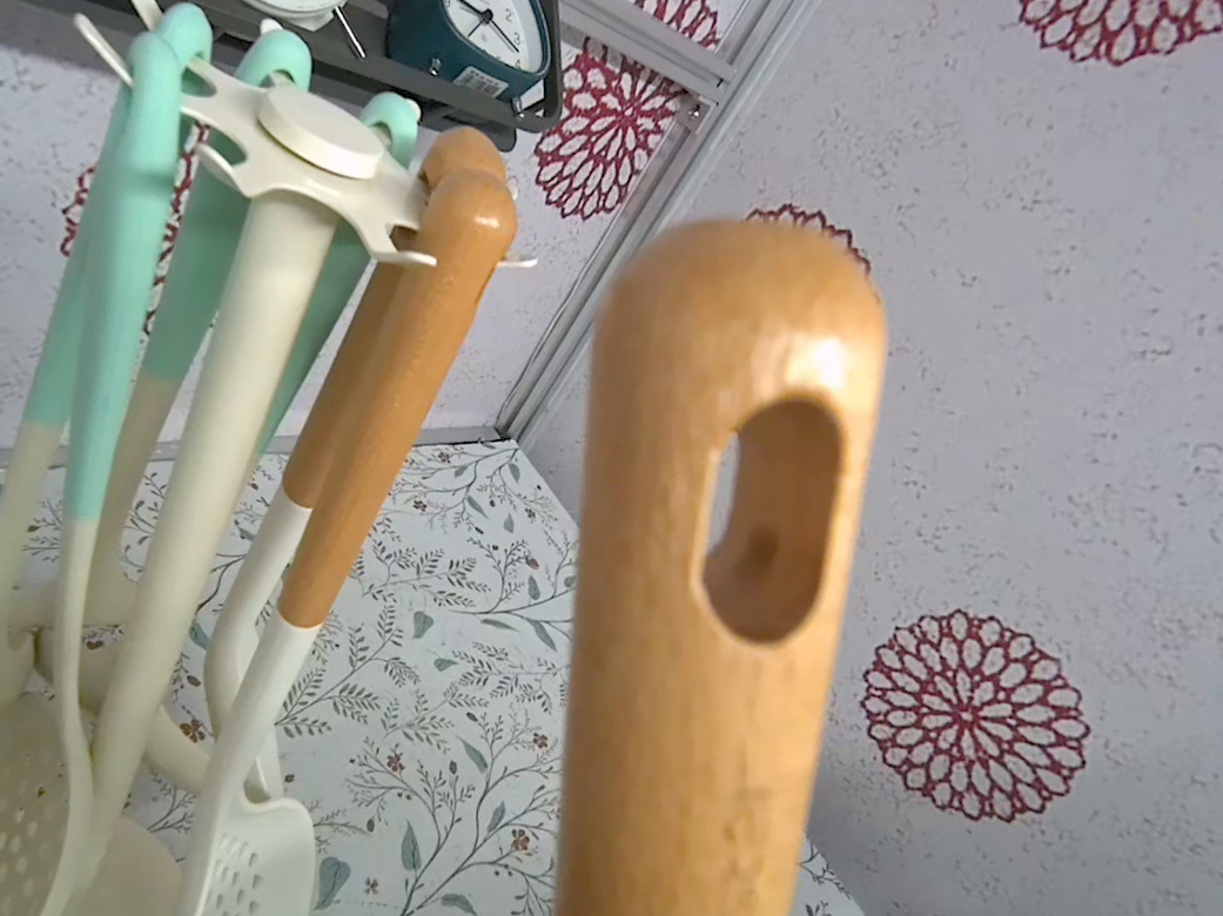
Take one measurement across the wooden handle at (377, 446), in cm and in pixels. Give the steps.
True size ~ 12.7 cm
Opposite edges: (311, 626), (490, 143)
Size in pixels = sqrt((490 - 311)**2 + (626 - 143)**2) = 515 px
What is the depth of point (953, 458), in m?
0.669
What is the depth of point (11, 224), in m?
0.486
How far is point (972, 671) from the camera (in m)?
0.682
